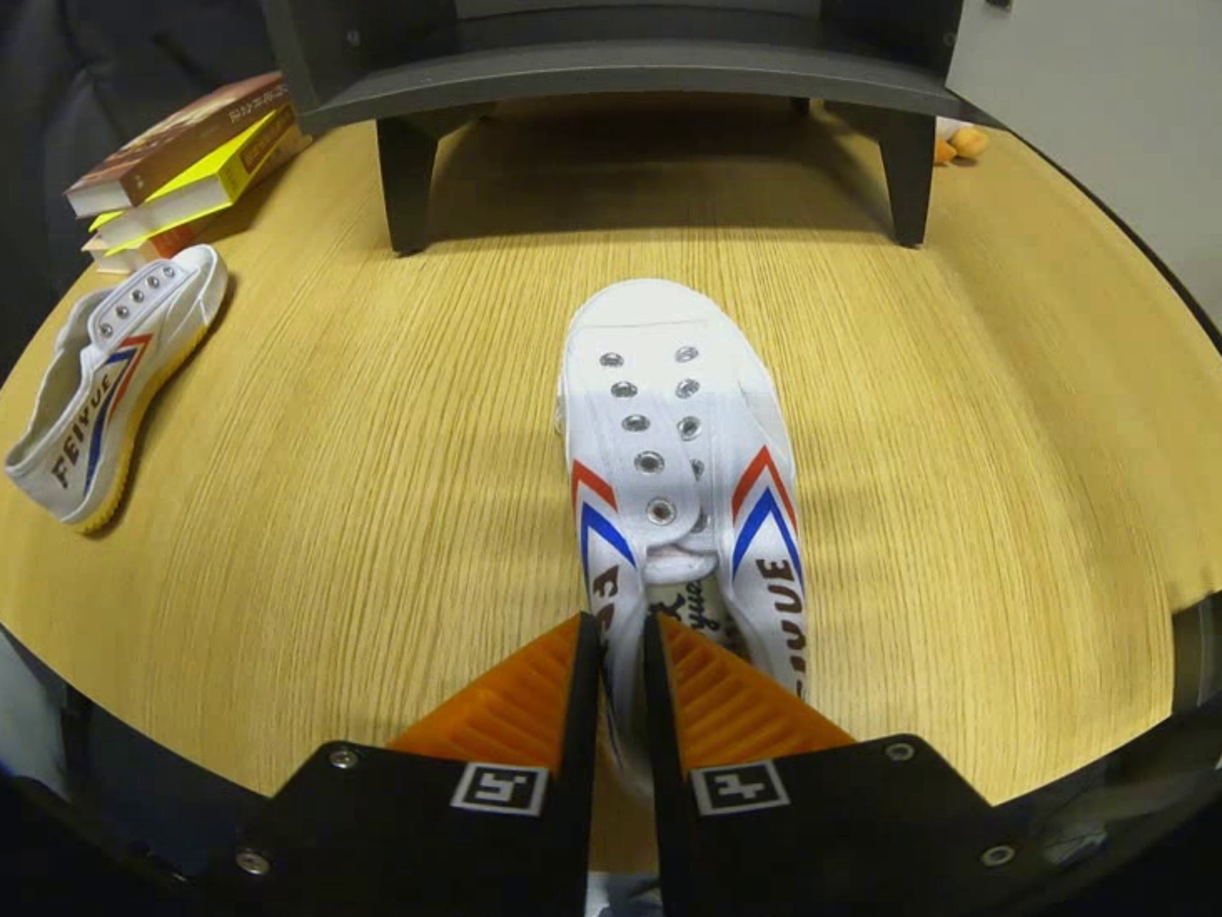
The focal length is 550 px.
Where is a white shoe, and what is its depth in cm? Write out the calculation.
Position in the image: (681, 481)
Opposite edges: (578, 533), (796, 502)
Apparent size = √((796 − 578)² + (533 − 502)²) = 220 px
True size ≈ 6.2 cm
Depth = focal length × true size / apparent size = 550 × 6.2 / 220 = 15.5 cm
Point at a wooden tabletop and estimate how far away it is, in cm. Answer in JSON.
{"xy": [1010, 446], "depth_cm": 20.9}
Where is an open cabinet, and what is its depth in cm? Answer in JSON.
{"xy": [628, 64], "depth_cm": 20.2}
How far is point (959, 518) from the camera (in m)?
0.190
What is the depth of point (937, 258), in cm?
29.1
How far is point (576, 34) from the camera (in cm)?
25.5
